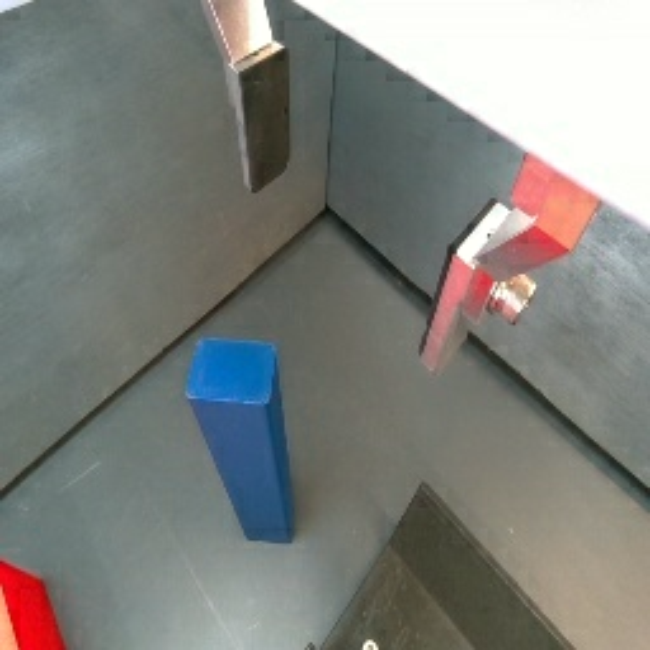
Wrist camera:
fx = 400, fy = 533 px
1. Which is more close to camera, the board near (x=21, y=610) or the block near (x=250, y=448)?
Of the block near (x=250, y=448) and the board near (x=21, y=610), the one nearer the lens is the block.
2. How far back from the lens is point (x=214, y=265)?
The estimated depth of point (x=214, y=265) from the camera is 13.8 in.
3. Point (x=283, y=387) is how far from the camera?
From the viewpoint of this photo, point (x=283, y=387) is 12.8 in away.
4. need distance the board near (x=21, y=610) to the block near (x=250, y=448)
Taking depth into account, the board near (x=21, y=610) and the block near (x=250, y=448) are 6.4 in apart.
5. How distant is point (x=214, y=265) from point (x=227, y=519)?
Measured in 3D, the distance from point (x=227, y=519) to point (x=214, y=265) is 6.4 in.
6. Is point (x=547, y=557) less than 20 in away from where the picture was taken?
yes
